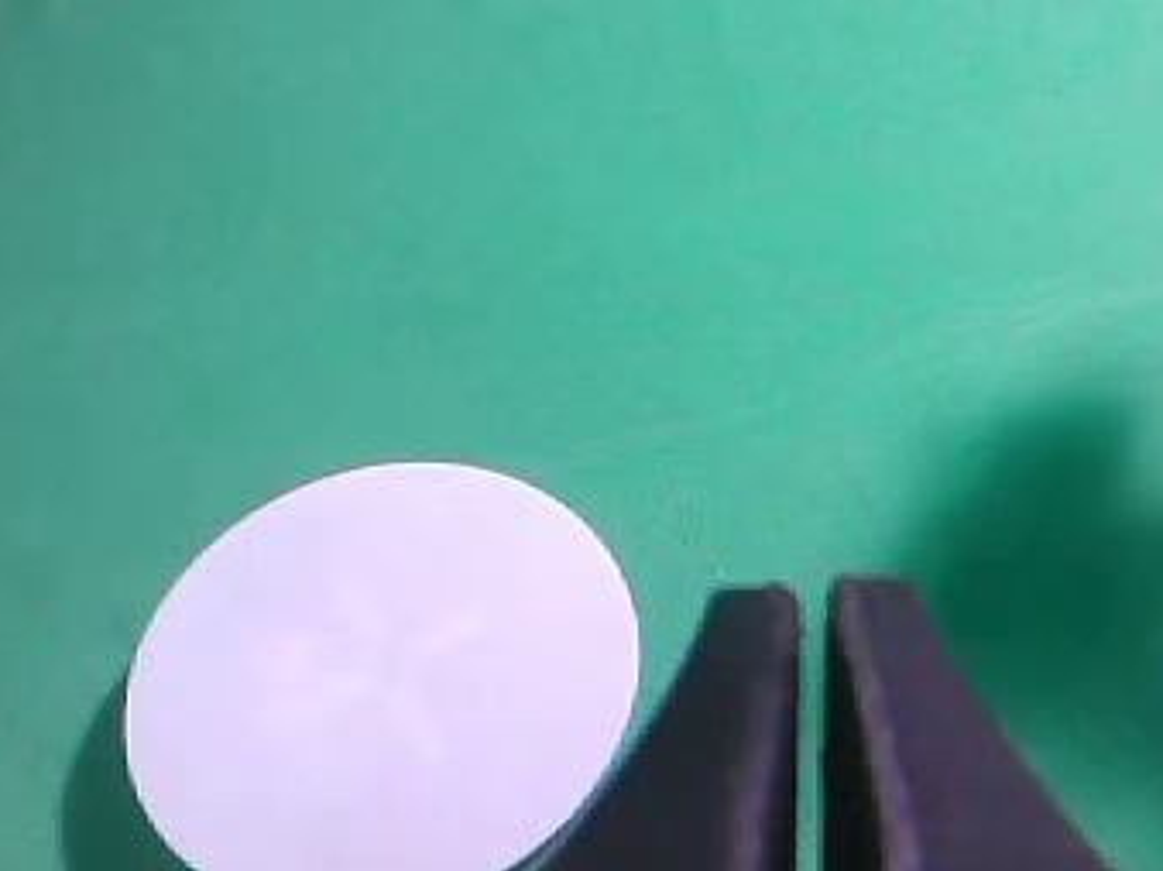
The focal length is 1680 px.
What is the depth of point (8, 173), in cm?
56.0
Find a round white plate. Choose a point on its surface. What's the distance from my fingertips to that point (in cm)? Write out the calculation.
Where the fingertips would meet: at (821, 713), depth ~ 12.0 cm
Round white plate: at (382, 687), depth ~ 39.9 cm
Ahead = object depth - fingertip depth = 39.9 - 12.0 = 27.9 cm
Right of the fingertips ~ -9.8 cm
Down from the fingertips ~ 6.7 cm
Total distance = sqrt(ahead**2 + right**2 + down**2) = sqrt(27.9**2 + (-9.8)**2 + 6.7**2) = 30.3 cm
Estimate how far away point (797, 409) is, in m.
0.450
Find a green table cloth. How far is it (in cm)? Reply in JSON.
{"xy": [831, 135], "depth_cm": 52.1}
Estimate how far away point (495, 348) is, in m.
0.479
